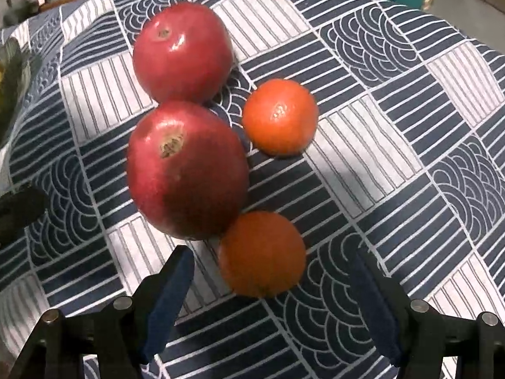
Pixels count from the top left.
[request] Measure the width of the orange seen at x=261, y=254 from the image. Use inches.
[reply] 1.7
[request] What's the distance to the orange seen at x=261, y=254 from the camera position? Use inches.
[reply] 4.7
